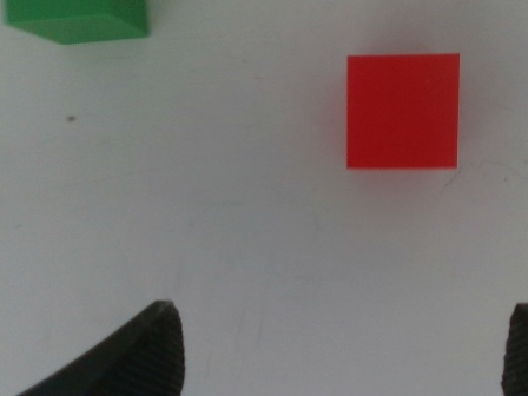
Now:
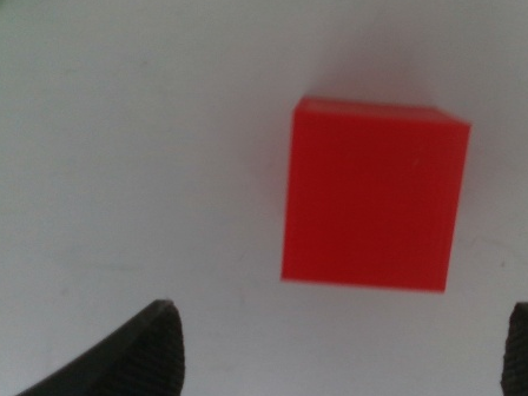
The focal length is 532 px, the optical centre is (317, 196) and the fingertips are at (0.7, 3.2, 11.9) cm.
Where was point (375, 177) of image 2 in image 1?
[402, 95]
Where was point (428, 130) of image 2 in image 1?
[434, 60]
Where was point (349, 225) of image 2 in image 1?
[388, 128]
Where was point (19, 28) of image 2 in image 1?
[165, 46]
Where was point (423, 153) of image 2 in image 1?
[432, 76]
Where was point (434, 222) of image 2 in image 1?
[444, 120]
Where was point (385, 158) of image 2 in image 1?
[408, 81]
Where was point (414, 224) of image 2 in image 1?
[431, 123]
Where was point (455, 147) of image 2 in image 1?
[451, 69]
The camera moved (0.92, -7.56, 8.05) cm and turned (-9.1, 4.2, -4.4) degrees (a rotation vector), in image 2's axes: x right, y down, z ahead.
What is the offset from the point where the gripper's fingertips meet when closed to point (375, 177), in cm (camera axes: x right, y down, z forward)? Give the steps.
In image 1: (402, 95)
Lens distortion: small
Without the rotation = (402, 95) rotated by (9.1, -4.2, 4.4) degrees = (376, 11)
Parallax in y = 11 - 177 = -166 px
Pixels from centre = 11 - 196 = -185 px
Depth = (focal length * move down - pixels from centre * move ahead) / parallax = (532 * (-7.56) - (-185) * 8.05) / (-166) = (-4021.92 - (-1489.25)) / (-166) = -2532.67 / (-166) = 15.3 cm
Right of the camera = (x - centre x) * depth / focal length = (375 - 317) * 15.3 / 532 = 1.7 cm
Down from the camera = (y - centre y) * depth / focal length = (177 - 196) * 15.3 / 532 = -0.5 cm
Offset = (right, down, depth) - fingertips = (1.7, -0.5, 15.3) - (0.7, 3.2, 11.9) = (1.0, -3.7, 3.4) cm
Between the fingers? no
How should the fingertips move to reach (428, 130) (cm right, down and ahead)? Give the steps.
In image 1: (434, 60)
Lens distortion: small
Without the rotation = (434, 60) rotated by (9.1, -4.2, 4.4) degrees = (413, -23)
Parallax in y = -23 - 130 = -153 px
Pixels from centre = -23 - 196 = -219 px
Depth = (focal length * move down - pixels from centre * move ahead) / parallax = (532 * (-7.56) - (-219) * 8.05) / (-153) = (-4021.92 - (-1762.95)) / (-153) = -2258.97 / (-153) = 14.8 cm
Right of the camera = (x - centre x) * depth / focal length = (428 - 317) * 14.8 / 532 = 3.1 cm
Down from the camera = (y - centre y) * depth / focal length = (130 - 196) * 14.8 / 532 = -1.8 cm
Offset = (right, down, depth) - fingertips = (3.1, -1.8, 14.8) - (0.7, 3.2, 11.9) = (2.4, -5.0, 2.9) cm
Between the fingers? no
